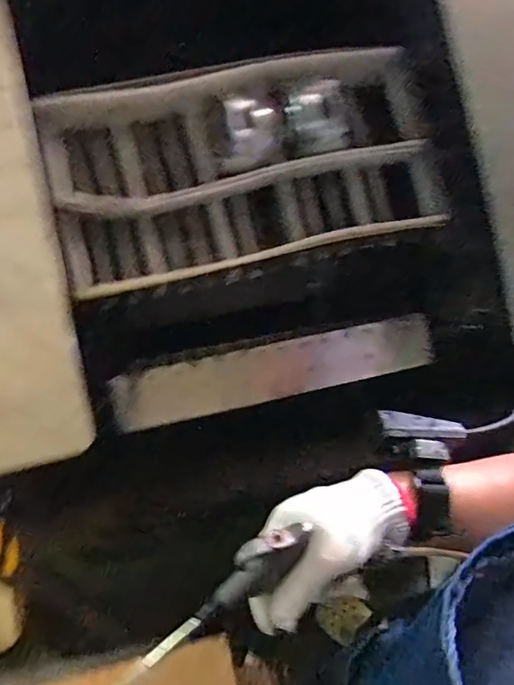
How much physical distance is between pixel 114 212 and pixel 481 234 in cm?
46.9

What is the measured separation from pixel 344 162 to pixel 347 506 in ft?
1.294

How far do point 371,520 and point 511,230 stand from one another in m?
0.483

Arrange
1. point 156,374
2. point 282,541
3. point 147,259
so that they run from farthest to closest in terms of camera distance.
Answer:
1. point 156,374
2. point 147,259
3. point 282,541

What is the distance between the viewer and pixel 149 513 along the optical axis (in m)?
0.702

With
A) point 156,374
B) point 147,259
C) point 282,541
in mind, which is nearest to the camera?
point 282,541

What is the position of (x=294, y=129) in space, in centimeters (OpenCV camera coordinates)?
(4.2, -23.9, 59.9)

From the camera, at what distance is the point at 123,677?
481 millimetres

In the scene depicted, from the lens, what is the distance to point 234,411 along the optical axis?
68.9cm

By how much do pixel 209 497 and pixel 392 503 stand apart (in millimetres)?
379

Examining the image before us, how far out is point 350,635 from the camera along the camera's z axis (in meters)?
0.494

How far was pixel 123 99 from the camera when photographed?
591mm

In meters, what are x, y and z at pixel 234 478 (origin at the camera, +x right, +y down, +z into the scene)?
(-0.030, 0.183, 0.721)

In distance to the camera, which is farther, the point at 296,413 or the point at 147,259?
the point at 296,413

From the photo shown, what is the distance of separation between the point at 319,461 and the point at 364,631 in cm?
26.9

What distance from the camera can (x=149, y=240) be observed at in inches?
23.57

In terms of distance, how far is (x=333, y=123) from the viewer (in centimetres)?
59.4

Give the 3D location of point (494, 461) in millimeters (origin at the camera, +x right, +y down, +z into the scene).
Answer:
(197, 99, 442)

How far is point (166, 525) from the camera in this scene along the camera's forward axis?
70.8 centimetres

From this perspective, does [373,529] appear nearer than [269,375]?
Yes

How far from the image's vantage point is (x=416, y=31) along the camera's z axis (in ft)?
2.851

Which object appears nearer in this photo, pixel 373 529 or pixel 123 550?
pixel 373 529

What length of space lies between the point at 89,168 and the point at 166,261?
0.504 ft
